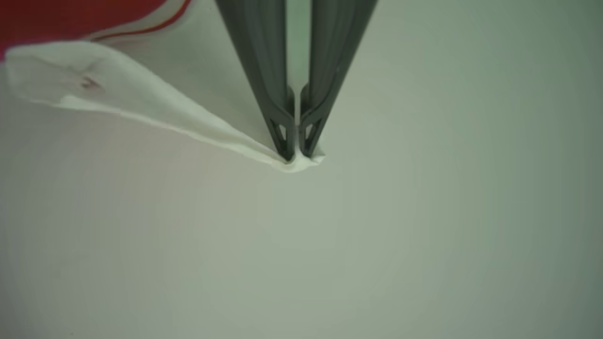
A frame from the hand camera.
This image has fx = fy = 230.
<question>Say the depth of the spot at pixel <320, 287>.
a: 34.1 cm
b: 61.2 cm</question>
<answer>a</answer>
